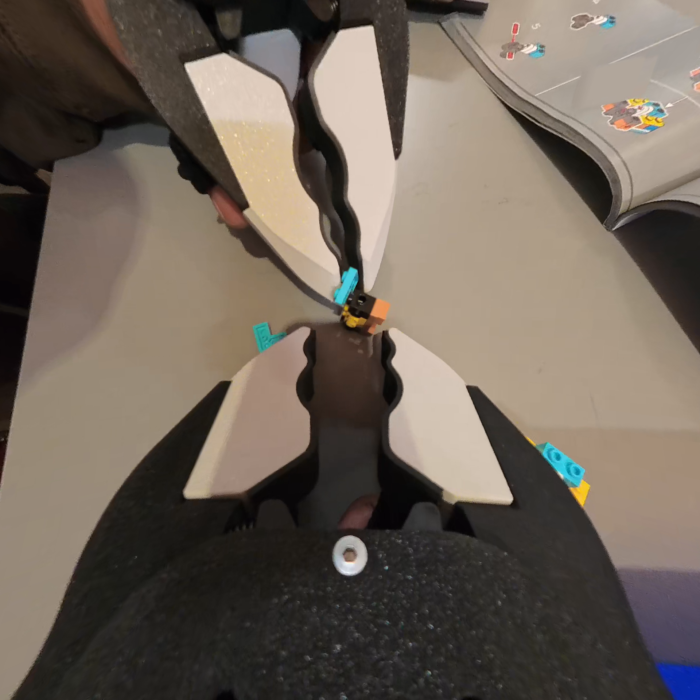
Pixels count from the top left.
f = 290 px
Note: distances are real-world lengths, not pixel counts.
How distant is the spot at column 683, row 477 from the spot at column 364, row 524?
14.6cm.

I need the actual distance from the spot at column 504, row 170 to the spot at column 620, row 165, not the on-screen one.
5.4cm.

Which one is closer to the lens, the spot at column 189, row 187 or the spot at column 260, row 106, in this image?
The spot at column 260, row 106.

From this vantage point, how far off is the spot at column 364, row 524?
13.4cm.

Please tell me the depth of the spot at column 683, row 477 as seen from the camera.
13.3cm.

From where the camera stands, is the spot at column 620, row 165 or the spot at column 504, row 170 closer?
The spot at column 620, row 165.

